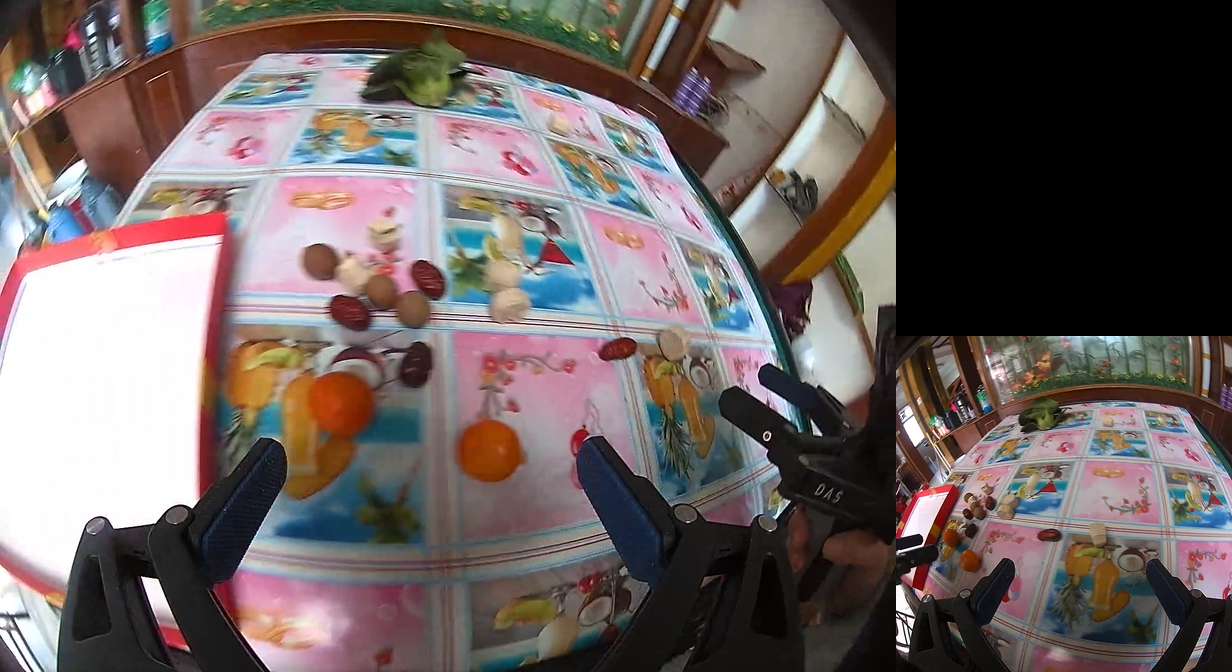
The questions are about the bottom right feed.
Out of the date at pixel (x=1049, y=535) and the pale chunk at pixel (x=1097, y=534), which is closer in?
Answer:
The pale chunk
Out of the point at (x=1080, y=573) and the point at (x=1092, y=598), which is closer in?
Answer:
The point at (x=1092, y=598)
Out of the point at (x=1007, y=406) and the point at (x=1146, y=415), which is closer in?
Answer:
The point at (x=1146, y=415)
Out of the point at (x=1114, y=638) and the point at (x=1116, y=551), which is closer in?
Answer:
The point at (x=1114, y=638)
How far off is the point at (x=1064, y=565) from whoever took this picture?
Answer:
18 cm
